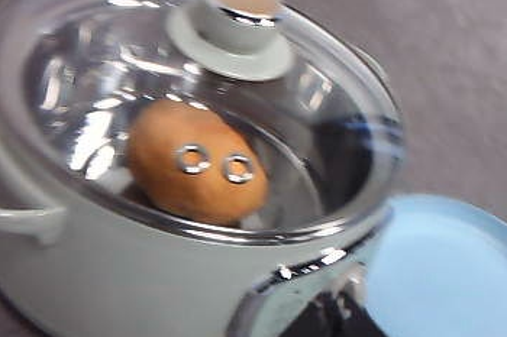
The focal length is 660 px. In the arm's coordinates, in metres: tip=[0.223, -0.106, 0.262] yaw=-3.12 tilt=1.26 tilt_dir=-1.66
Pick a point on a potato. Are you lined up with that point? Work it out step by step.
Potato: at (194, 161)
Spot straight below the gripper: below the image
Gap right in the image: about -0.033 m
Gap up in the image: about 0.218 m
Image right, in the arm's axes = (cos(yaw), sin(yaw)) = (cos(-3.12), sin(-3.12)) = (-1.000, -0.022)
Image up, in the arm's axes = (-sin(yaw), cos(yaw)) = (0.022, -1.000)
Move = gap right * image right + gap up * image up = -0.033 * (-1.000, -0.022) + 0.218 * (0.022, -1.000) = (0.038, -0.217) m
Goal = tip + move = (0.223, -0.106) + (0.038, -0.217) = (0.261, -0.323) m
Length of the move = sqrt(0.038^2 + (-0.217)^2) = 0.220 m
Lined up (within 0.02 m)? 0.220 >= 0.02, so no
